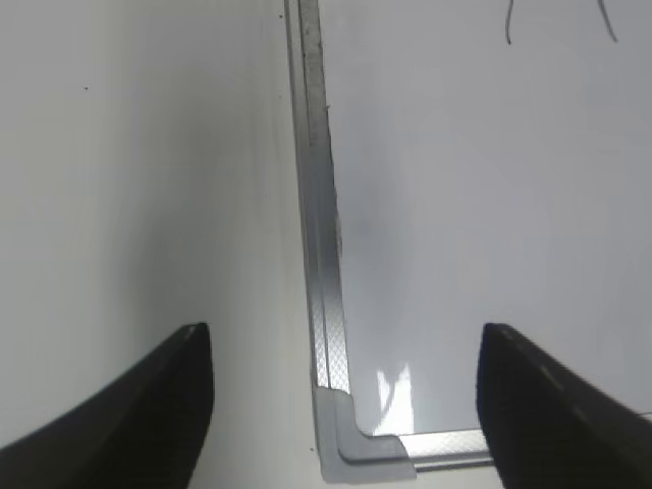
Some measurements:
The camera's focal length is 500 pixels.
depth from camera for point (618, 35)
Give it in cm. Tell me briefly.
Somewhere near 28.8 centimeters.
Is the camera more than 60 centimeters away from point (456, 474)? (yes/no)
no
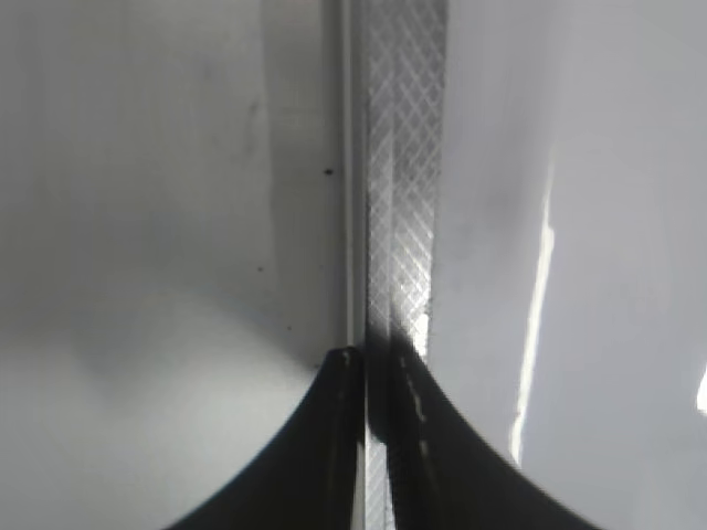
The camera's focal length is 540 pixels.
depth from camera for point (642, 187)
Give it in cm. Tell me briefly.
Somewhere near 12.8 centimeters.
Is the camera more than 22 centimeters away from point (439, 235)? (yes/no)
no
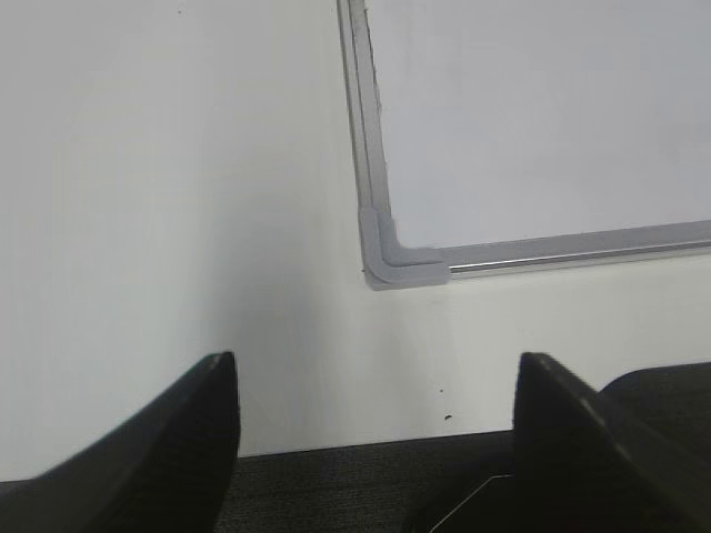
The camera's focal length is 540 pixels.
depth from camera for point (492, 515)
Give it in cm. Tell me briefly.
Somewhere near 28.5 centimeters.
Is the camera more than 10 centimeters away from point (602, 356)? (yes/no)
yes
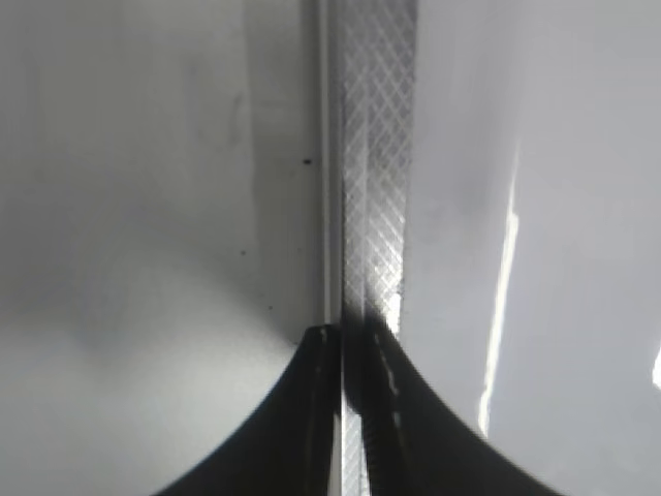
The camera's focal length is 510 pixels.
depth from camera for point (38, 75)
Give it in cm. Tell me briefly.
Somewhere near 9.8 centimeters.
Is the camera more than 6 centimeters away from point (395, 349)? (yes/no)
yes
